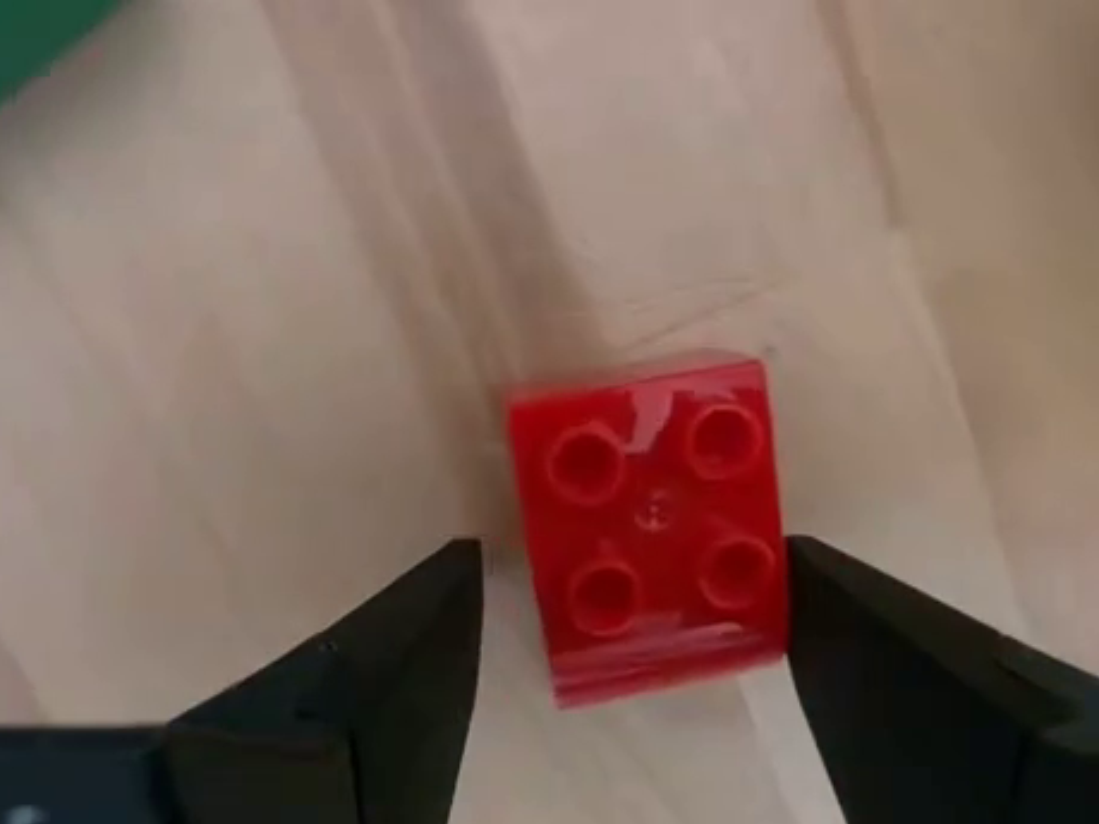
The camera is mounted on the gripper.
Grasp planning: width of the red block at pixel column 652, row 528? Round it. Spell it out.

Three centimetres.

